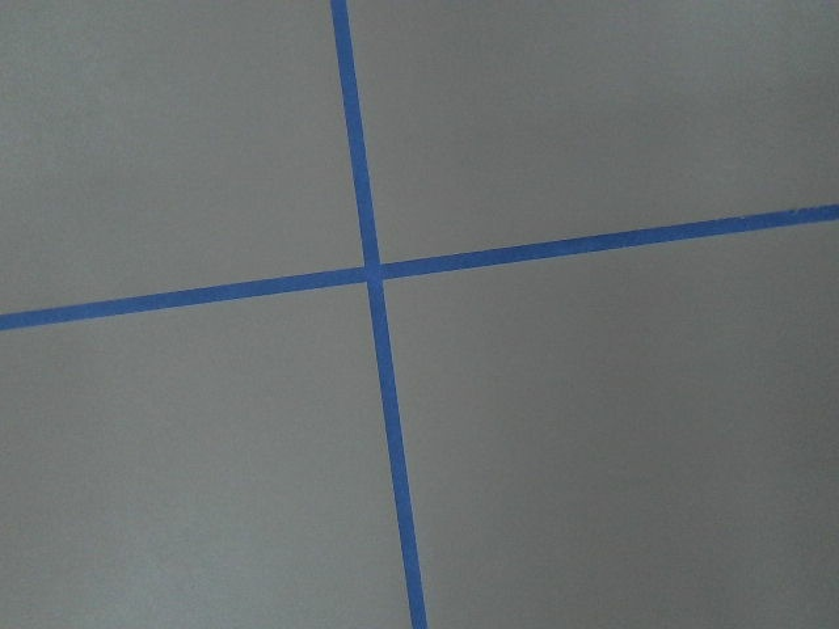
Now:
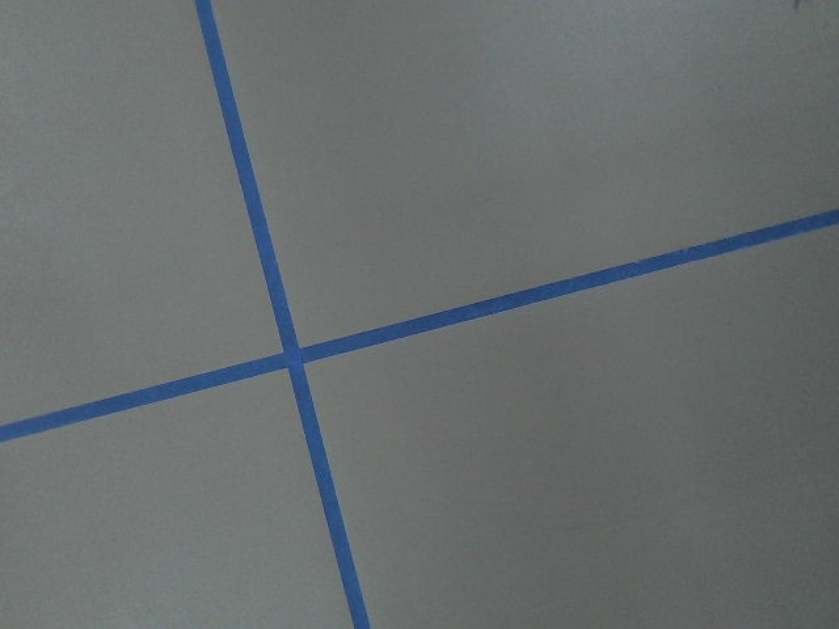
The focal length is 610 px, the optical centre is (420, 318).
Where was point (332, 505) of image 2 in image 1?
[394, 422]
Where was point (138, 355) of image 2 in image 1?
[223, 251]
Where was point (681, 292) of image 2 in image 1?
[784, 255]
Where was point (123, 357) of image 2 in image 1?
[209, 250]
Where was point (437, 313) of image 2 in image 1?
[523, 246]
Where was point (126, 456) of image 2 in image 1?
[202, 347]
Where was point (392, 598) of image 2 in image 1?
[441, 520]
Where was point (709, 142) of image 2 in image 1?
out of view
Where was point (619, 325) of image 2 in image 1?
[712, 281]
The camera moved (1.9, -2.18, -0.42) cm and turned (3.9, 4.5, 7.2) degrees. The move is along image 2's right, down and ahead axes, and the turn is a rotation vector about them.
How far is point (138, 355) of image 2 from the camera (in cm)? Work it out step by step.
In image 1: (223, 251)
Lens distortion: small
Without the rotation = (223, 251) rotated by (-3.9, -4.5, -7.2) degrees = (165, 320)
Parallax in y = 320 − 355 = -35 px
Pixels from centre = 320 − 318 = 2 px
Depth = (focal length × move down − pixels from centre × move ahead) ÷ parallax = (610 × (-2.18) − 2 × (-0.42)) ÷ (-35) = (-1329.8 − (-0.84)) ÷ (-35) = -1328.96 ÷ (-35) = 38.0 cm
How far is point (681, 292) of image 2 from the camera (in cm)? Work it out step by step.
In image 1: (784, 255)
Lens distortion: small
Without the rotation = (784, 255) rotated by (-3.9, -4.5, -7.2) degrees = (712, 258)
Parallax in y = 258 − 292 = -34 px
Pixels from centre = 258 − 318 = -60 px
Depth = (focal length × move down − pixels from centre × move ahead) ÷ parallax = (610 × (-2.18) − (-60) × (-0.42)) ÷ (-34) = (-1329.8 − 25.2) ÷ (-34) = -1355 ÷ (-34) = 39.9 cm
